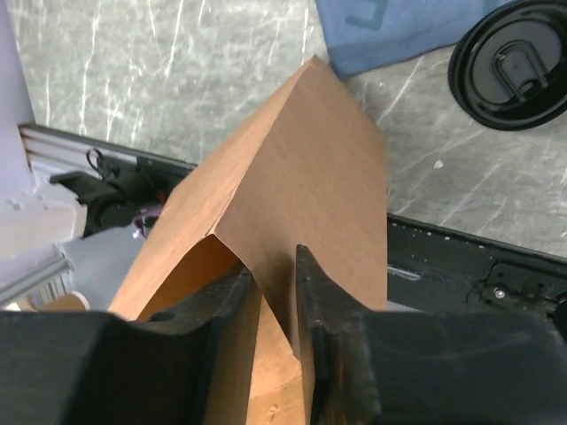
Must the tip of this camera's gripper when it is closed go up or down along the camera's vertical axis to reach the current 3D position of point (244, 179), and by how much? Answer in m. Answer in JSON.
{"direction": "up", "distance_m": 0.032}

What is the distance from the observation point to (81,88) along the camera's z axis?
1.804 feet

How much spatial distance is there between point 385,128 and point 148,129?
35.3 cm

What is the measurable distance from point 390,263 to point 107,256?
0.554 metres

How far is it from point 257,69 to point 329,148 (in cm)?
22.7

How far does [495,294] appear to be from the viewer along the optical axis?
0.408 m

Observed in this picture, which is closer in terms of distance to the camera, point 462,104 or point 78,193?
point 462,104

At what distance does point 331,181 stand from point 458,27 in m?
0.225

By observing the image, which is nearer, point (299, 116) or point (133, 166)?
point (299, 116)

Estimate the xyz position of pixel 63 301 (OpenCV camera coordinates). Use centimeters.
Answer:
(-49.9, 20.0, 75.8)

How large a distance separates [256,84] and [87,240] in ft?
1.664

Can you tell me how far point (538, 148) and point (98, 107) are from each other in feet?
1.960

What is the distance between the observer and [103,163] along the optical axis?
57.9 centimetres

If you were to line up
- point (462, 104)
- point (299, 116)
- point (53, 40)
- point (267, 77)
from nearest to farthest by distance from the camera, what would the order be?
point (299, 116)
point (462, 104)
point (267, 77)
point (53, 40)

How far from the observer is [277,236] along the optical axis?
0.502ft

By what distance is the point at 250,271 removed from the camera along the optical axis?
0.128m

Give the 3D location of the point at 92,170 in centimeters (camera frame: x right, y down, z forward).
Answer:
(-34.8, -7.1, 60.9)

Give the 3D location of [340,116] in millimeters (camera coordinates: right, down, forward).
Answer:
(44, -82, 303)

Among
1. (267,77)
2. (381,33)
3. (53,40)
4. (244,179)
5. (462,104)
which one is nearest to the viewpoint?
(244,179)

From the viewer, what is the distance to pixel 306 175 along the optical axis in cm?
20.2

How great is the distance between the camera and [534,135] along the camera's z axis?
0.338 m

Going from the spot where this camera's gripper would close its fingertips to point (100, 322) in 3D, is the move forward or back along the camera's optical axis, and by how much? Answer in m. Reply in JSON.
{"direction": "back", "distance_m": 0.111}

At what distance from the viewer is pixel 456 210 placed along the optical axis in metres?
0.396

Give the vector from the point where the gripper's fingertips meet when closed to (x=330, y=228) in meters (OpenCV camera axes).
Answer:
(0.028, -0.008, 0.043)

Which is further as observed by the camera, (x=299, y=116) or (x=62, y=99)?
(x=62, y=99)

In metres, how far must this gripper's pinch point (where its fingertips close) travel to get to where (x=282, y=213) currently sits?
0.023

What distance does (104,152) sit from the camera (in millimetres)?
580
